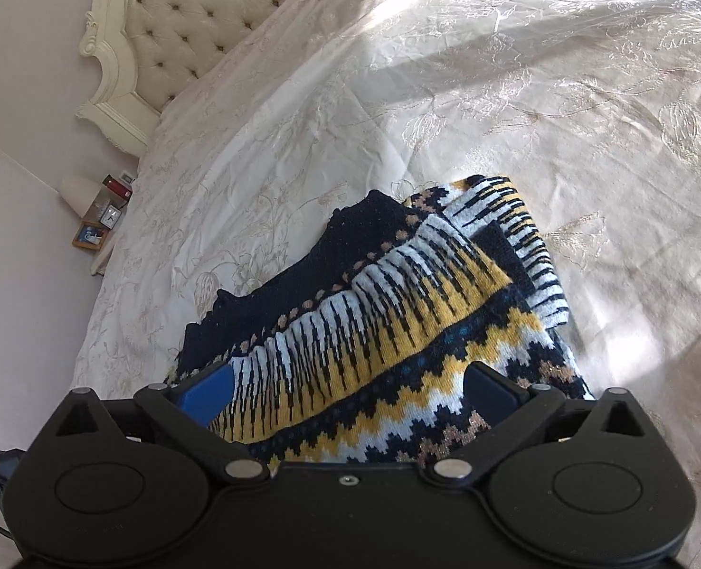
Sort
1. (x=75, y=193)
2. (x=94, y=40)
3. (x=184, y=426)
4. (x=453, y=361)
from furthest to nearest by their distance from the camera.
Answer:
1. (x=75, y=193)
2. (x=94, y=40)
3. (x=453, y=361)
4. (x=184, y=426)

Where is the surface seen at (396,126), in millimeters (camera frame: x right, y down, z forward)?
(51, -174, 360)

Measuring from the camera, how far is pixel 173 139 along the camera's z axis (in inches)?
40.75

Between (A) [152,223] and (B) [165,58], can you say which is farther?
(B) [165,58]

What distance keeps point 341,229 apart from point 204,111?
96.1 centimetres

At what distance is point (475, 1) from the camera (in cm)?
43.1

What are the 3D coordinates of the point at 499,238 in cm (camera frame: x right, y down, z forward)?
(10.0, -3.1, 22.2)

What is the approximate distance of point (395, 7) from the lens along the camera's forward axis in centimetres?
60.1

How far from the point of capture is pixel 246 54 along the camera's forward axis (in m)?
0.979

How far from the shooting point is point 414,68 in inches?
16.46

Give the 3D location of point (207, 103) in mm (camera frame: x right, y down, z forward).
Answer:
(-473, -599, 994)

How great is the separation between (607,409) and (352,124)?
423 mm

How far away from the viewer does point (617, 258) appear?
17.3 centimetres

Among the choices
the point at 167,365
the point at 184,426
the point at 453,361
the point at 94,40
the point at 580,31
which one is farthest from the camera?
the point at 94,40

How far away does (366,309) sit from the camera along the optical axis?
0.268m

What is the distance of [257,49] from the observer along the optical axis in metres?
0.940

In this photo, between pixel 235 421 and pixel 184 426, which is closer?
pixel 184 426

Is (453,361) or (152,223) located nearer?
(453,361)

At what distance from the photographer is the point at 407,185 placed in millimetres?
315

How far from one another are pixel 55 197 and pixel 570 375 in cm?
217.9

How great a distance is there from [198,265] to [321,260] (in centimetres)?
23.5

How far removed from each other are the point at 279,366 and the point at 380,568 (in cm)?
26.7

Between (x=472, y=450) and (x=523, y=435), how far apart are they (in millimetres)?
13
